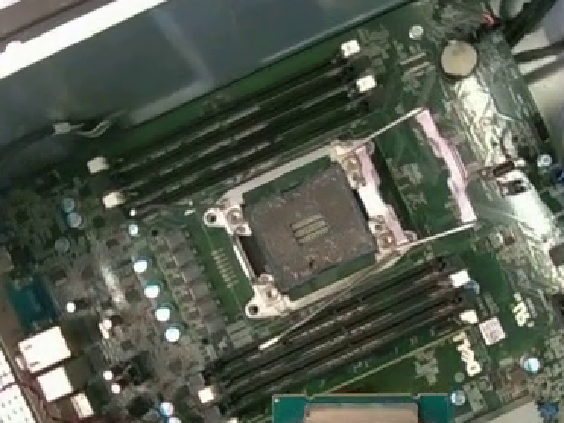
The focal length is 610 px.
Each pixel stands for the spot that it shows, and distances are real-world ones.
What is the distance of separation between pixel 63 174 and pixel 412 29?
0.689ft

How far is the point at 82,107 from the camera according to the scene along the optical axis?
0.291 m

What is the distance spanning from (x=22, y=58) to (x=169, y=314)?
175mm

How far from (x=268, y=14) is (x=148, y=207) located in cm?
12.9

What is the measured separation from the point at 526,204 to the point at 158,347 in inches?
8.70

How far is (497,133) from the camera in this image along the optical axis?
33.1 cm

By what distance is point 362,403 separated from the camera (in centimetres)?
15.7

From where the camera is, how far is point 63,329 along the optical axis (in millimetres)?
321

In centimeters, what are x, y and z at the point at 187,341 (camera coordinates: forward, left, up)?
(33.8, 5.2, -7.3)

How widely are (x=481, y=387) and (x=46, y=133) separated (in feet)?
0.862

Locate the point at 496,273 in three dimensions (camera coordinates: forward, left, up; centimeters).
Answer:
(32.9, -12.0, -3.5)

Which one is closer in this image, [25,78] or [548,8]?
[25,78]

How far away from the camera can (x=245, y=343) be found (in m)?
0.336

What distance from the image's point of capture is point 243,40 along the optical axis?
290 mm

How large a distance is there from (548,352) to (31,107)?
0.289 m

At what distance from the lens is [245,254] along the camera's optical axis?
1.102 feet

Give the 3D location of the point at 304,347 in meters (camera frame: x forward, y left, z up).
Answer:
(0.331, -0.013, -0.075)

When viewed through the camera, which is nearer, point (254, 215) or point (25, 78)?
point (25, 78)

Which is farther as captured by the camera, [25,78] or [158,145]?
[158,145]

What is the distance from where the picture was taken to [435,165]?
332 millimetres

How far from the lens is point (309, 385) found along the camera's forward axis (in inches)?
13.07
